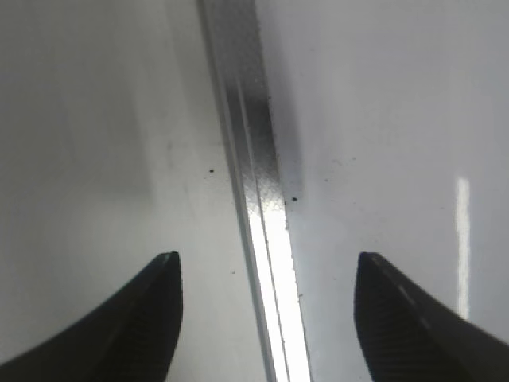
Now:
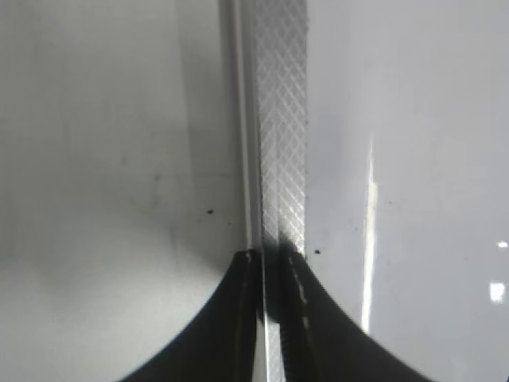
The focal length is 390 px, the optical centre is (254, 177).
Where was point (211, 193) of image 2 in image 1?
[209, 156]
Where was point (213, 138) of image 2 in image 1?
[206, 115]
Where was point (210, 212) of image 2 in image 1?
[211, 171]
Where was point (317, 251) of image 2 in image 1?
[295, 199]
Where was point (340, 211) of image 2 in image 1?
[311, 167]
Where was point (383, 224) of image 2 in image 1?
[351, 177]
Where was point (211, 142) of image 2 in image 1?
[205, 118]
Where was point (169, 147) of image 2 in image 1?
[176, 122]
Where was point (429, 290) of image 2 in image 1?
[405, 236]
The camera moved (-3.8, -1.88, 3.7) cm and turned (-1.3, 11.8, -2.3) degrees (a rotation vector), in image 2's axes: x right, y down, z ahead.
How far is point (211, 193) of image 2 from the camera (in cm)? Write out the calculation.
Match in image 1: (209, 156)
Lens distortion: small
Corrected for the turn = (209, 156) rotated by (1.3, -11.8, 2.3) degrees = (125, 142)
Disparity in x = 125 - 211 = -86 px
Pixels from centre = 125 - 254 = -129 px
Depth = (focal length * move right - pixels from centre * move ahead) / disparity = (390 * (-3.8) - (-129) * 3.7) / (-86) = (-1482 - (-477.3)) / (-86) = -1004.7 / (-86) = 11.7 cm
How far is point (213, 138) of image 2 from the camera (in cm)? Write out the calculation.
Match in image 1: (206, 115)
Lens distortion: small
Corrected for the turn = (206, 115) rotated by (1.3, -11.8, 2.3) degrees = (124, 99)
Disparity in x = 124 - 213 = -89 px
Pixels from centre = 124 - 254 = -130 px
Depth = (focal length * move right - pixels from centre * move ahead) / disparity = (390 * (-3.8) - (-130) * 3.7) / (-89) = (-1482 - (-481)) / (-89) = -1001 / (-89) = 11.2 cm
